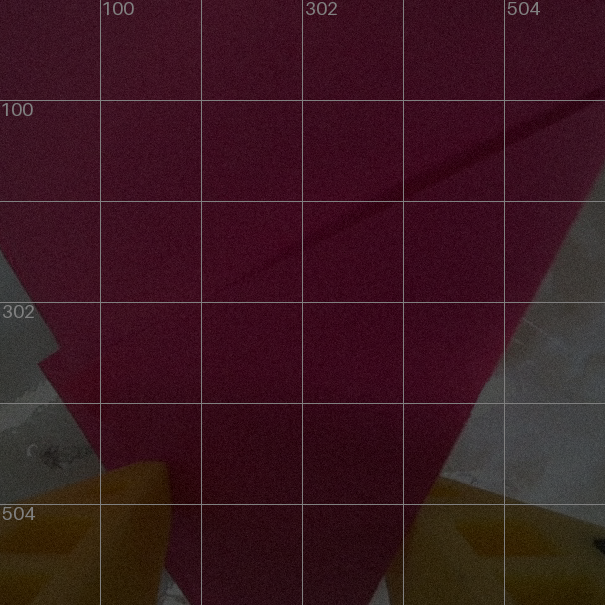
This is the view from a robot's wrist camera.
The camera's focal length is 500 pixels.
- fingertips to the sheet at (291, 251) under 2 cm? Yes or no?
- no
